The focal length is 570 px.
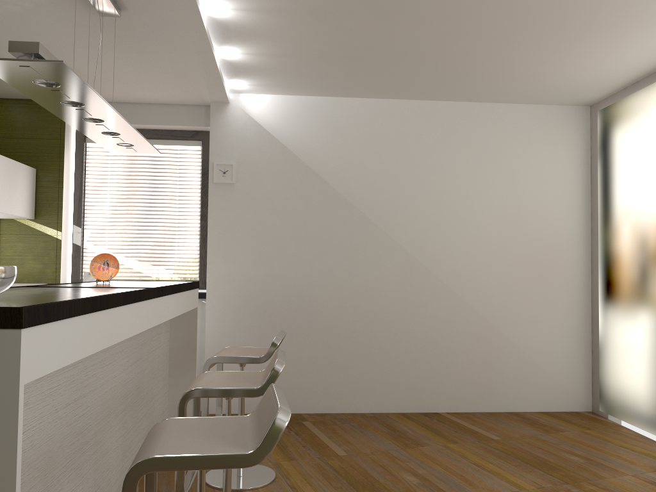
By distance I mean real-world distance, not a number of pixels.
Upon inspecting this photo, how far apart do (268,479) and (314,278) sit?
195cm

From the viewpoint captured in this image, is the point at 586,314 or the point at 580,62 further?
the point at 586,314

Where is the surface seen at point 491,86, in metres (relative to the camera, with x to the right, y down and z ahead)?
(1.34, -1.31, 4.65)

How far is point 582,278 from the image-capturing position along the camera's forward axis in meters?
5.11

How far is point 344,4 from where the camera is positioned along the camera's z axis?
3246mm

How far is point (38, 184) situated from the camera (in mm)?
4878

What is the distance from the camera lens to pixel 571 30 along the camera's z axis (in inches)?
140

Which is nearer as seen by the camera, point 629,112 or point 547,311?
point 629,112

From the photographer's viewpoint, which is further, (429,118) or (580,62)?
(429,118)

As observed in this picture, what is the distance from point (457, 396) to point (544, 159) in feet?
7.44

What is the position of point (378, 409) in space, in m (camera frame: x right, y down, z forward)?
(0.44, 1.42, 4.92)

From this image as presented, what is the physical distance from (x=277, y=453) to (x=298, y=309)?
138cm

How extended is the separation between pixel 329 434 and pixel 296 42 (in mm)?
2825

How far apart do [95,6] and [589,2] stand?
2710 mm

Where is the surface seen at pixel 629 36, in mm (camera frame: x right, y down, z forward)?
(1934, -1342, 3646)

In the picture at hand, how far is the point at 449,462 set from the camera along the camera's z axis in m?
3.66

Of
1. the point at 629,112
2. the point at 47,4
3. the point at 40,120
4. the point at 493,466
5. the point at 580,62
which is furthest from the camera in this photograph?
the point at 40,120

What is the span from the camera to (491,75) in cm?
441

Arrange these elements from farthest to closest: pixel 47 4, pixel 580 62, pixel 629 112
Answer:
pixel 629 112 > pixel 580 62 > pixel 47 4

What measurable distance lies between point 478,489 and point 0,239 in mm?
4231

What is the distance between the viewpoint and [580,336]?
200 inches

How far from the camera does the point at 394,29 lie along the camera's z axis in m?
3.58

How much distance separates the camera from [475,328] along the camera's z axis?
502cm
